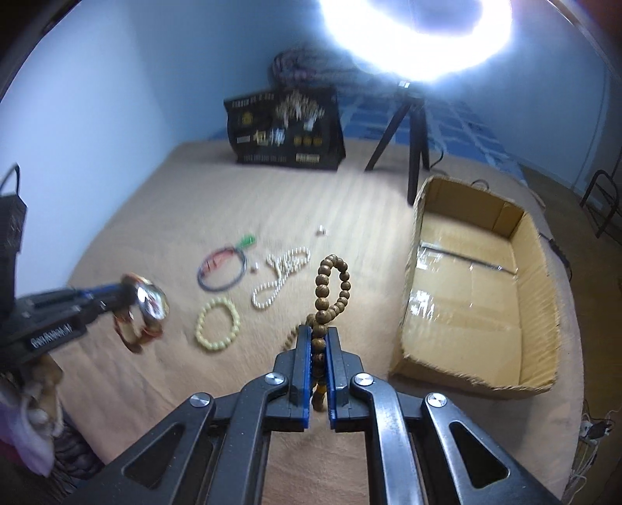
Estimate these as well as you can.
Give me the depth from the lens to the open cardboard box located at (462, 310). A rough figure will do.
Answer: I'd say 0.22 meters.
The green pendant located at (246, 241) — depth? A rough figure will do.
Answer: Maybe 0.33 meters.
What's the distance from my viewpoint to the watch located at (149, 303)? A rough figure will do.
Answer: Close to 0.14 meters.
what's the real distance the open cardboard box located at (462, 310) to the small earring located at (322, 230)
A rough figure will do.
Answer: About 0.21 meters.
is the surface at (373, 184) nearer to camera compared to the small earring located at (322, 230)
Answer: Nope
